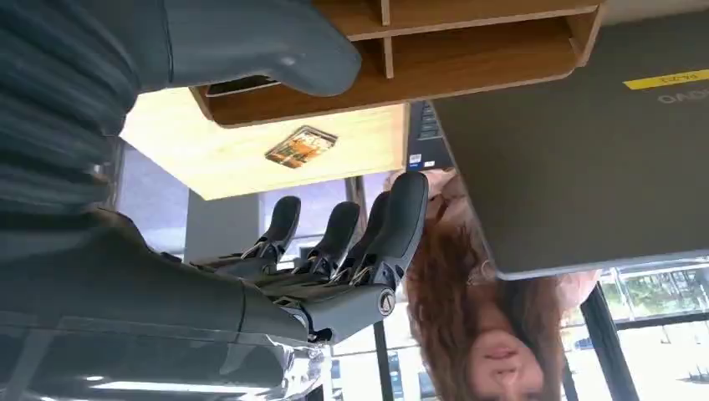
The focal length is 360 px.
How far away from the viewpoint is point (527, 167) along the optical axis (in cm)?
22.4

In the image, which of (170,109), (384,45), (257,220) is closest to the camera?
(384,45)

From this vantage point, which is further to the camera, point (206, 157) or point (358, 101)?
point (206, 157)

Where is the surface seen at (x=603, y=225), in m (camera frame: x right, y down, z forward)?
(0.129, 0.012, 0.187)

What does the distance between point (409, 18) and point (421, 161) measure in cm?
39.2

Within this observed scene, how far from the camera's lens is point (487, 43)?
194 mm

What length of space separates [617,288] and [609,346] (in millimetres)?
541

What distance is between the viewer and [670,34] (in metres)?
0.31

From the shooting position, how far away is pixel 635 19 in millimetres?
334

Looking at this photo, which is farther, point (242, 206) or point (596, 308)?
point (596, 308)

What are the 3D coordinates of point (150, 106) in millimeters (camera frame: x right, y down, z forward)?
(-219, -104, 382)

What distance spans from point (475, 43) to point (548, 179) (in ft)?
0.30

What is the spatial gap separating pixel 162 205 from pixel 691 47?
2730mm

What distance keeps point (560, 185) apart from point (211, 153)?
0.42m

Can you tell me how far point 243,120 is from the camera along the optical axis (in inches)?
7.63

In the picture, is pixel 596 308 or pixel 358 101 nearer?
pixel 358 101

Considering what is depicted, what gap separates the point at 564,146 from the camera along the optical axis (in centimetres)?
23.2

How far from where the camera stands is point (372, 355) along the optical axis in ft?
10.94

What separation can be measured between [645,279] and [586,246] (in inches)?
160.02

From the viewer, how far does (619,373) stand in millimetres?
2991

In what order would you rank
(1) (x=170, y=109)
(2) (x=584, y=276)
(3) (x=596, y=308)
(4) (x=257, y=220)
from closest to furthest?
(1) (x=170, y=109) → (2) (x=584, y=276) → (4) (x=257, y=220) → (3) (x=596, y=308)

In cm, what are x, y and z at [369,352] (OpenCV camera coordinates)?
(12.4, 138.1, 334.5)

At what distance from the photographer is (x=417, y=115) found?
433mm
